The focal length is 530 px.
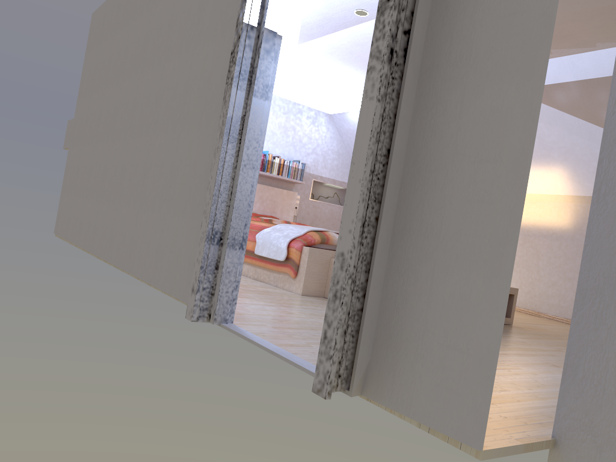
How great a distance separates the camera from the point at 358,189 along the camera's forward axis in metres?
1.54

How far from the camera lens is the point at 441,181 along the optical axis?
1.52 m

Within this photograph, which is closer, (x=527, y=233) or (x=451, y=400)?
(x=451, y=400)

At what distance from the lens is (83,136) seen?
523 cm

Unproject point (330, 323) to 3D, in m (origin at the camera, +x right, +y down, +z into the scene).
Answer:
(0.07, 0.27, 1.55)

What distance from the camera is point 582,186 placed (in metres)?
5.36

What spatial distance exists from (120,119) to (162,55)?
33.6 inches

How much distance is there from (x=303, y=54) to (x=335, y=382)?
4.86 m

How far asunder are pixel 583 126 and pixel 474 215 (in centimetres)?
424

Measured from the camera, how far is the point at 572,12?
3.91 metres

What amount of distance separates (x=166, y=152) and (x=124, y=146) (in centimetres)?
92

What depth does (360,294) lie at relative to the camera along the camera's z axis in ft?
5.37

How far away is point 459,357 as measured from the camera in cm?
139

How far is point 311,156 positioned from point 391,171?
5.99 metres

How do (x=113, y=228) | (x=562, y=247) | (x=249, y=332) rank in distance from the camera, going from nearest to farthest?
(x=249, y=332), (x=113, y=228), (x=562, y=247)

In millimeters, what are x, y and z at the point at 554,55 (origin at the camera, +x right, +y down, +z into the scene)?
(2187, -1553, 4726)

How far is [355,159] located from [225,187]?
91cm

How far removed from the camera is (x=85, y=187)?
192 inches

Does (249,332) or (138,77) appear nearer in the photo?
(249,332)

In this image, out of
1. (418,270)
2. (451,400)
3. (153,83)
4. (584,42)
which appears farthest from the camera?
(584,42)

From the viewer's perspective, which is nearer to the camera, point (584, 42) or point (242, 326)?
point (242, 326)

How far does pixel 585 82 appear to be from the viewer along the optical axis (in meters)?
4.71

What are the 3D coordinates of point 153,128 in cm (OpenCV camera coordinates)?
(-104, -69, 359)
